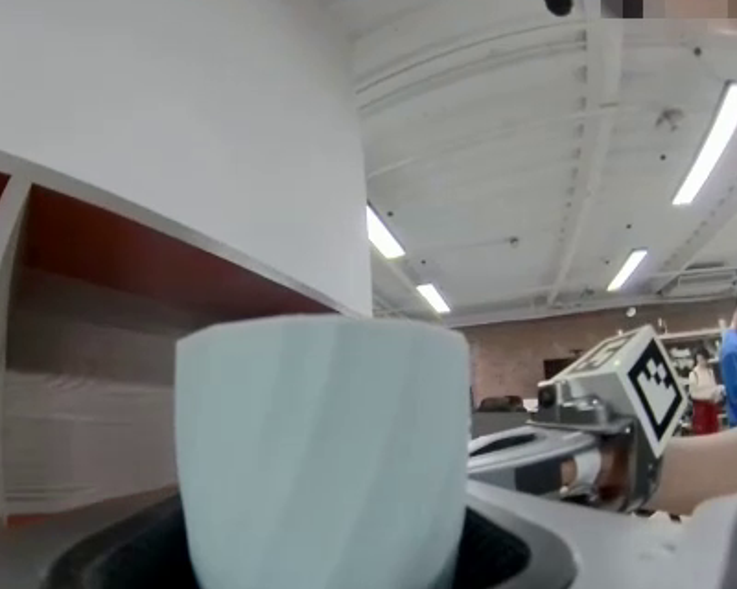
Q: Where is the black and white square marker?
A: It is on the side of a white block.
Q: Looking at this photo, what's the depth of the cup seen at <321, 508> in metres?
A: 0.04
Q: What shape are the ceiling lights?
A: They are long, thin rectangles.
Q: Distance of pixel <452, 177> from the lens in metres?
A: 2.32
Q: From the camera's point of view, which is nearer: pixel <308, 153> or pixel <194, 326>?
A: pixel <194, 326>
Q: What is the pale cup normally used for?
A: It is normally used for holding drinks.
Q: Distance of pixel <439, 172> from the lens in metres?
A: 2.26
